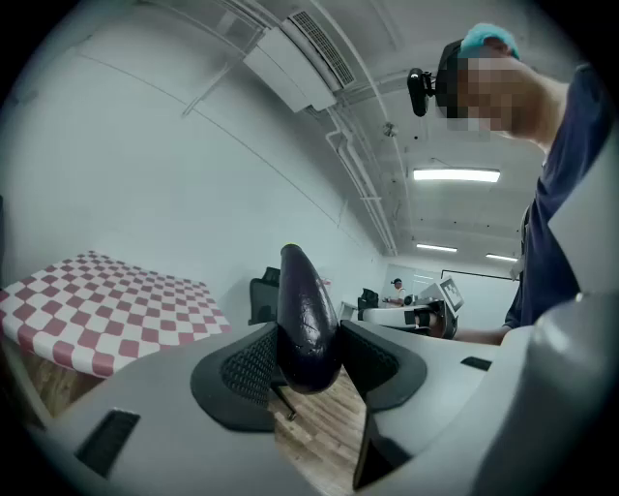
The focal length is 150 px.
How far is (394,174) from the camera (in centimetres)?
275.9

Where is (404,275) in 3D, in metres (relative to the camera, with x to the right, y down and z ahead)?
(3.335, 0.957, 4.503)

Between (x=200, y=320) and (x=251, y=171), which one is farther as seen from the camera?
(x=251, y=171)

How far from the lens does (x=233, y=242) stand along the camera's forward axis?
51.65 inches

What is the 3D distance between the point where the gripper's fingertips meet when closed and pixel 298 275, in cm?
3.6

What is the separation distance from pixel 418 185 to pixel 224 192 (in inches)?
139.57

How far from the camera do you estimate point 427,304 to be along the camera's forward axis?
17.7cm

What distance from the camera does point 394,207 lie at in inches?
140.98

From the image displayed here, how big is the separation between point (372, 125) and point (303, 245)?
7.461 ft

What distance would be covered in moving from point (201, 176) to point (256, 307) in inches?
48.47

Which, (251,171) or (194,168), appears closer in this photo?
(194,168)

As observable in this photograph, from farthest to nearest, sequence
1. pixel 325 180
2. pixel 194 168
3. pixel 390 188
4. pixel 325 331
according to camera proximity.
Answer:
pixel 390 188 > pixel 325 180 > pixel 194 168 > pixel 325 331

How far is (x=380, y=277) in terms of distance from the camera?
486.0cm

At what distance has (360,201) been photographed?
10.523 feet

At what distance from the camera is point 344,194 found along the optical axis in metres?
2.680

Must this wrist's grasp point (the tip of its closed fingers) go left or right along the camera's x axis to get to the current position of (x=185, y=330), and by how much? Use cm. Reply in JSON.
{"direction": "left", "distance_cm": 52.2}

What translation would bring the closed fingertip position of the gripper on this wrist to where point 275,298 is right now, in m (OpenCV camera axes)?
(-0.333, 0.435, 1.232)

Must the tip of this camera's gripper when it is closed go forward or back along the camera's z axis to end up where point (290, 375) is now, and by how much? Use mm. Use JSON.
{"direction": "back", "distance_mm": 23}

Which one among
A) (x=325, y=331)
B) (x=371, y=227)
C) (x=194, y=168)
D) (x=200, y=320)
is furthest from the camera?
(x=371, y=227)

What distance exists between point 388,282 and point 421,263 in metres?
1.338

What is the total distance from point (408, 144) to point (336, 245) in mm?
2232

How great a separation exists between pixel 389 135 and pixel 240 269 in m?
2.177

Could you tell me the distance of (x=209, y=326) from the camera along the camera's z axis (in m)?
0.565

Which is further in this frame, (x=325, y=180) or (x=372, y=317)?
(x=325, y=180)

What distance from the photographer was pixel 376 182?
2.764m

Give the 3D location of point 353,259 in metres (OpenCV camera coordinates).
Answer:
(1.020, 0.252, 3.249)

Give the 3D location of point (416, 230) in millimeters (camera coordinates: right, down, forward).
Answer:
(3634, -613, 4266)
